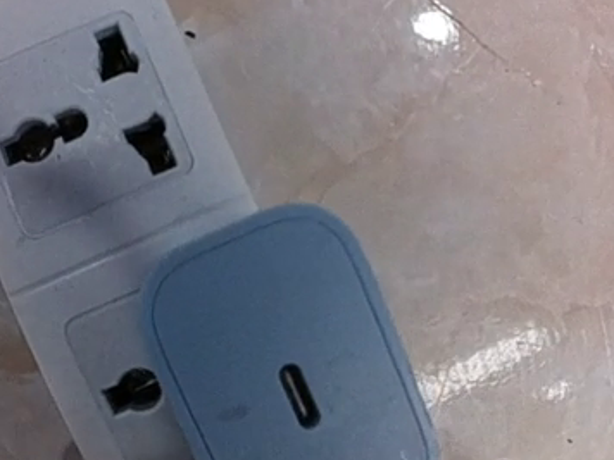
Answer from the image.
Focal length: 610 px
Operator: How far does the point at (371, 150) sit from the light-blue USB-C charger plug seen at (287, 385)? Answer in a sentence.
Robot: The distance is about 8.8 cm.
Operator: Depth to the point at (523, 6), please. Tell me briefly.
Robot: Depth: 15.8 cm.
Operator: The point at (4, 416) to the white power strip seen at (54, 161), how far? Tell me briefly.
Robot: Roughly 6.6 cm.
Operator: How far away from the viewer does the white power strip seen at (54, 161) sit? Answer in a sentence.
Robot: The white power strip seen at (54, 161) sits about 10.2 cm away.
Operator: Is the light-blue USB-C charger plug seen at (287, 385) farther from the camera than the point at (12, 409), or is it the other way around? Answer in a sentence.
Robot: The point at (12, 409), it's more distant.
